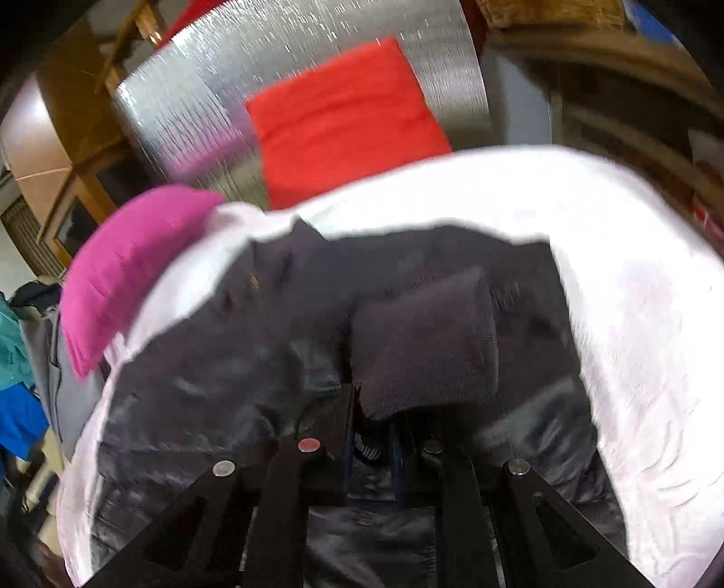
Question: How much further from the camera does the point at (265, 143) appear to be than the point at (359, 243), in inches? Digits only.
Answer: 9.4

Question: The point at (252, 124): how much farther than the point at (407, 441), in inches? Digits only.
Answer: 18.7

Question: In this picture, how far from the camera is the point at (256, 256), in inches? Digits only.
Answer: 13.3

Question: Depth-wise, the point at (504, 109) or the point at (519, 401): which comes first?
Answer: point at (519, 401)

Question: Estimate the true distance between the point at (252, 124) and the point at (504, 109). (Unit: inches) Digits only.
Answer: 27.0

